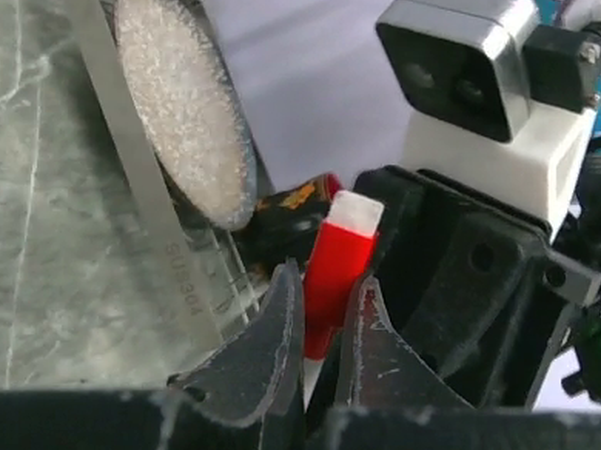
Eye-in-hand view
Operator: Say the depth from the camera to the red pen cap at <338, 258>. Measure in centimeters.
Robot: 13.3 centimeters
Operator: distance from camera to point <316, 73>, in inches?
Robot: 35.0 inches
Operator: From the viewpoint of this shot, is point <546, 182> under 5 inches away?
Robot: No
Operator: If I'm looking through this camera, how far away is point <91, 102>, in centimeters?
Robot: 58.1 centimeters
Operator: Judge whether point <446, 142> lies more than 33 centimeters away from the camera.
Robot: No
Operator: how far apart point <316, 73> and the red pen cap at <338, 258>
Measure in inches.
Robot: 31.2 inches
